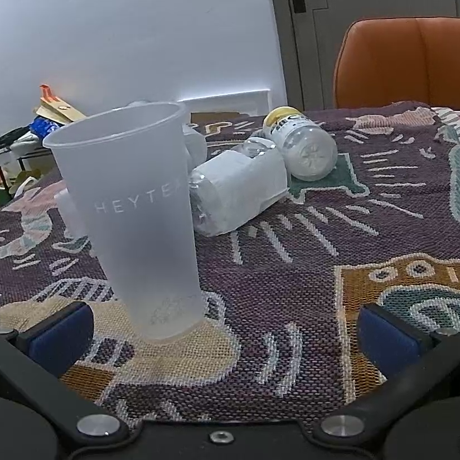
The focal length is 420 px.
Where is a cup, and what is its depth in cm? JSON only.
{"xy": [121, 161], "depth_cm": 21.6}
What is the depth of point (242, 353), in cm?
26.2
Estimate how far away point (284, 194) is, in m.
0.42
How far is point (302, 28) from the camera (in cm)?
175.6
